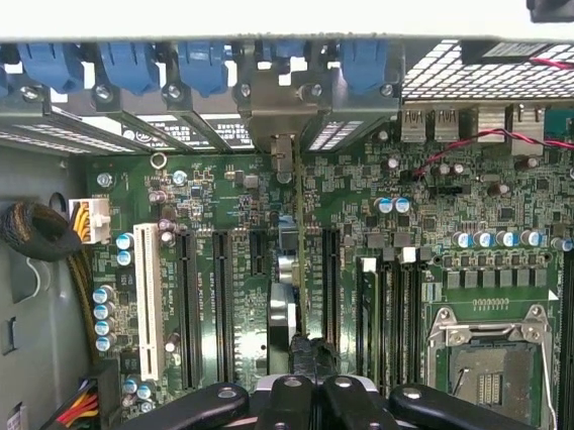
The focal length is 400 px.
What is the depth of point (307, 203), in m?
0.226
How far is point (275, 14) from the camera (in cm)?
7.2
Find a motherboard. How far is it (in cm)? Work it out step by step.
Position in the image: (424, 273)
Opposite edges: (94, 265), (563, 281)
Apparent size = √((563 - 94)² + (281 - 265)²) = 469 px
True size ≈ 27.4 cm
Depth = focal length · true size / apparent size = 400 · 27.4 / 469 = 23.4 cm
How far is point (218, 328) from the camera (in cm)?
22.9
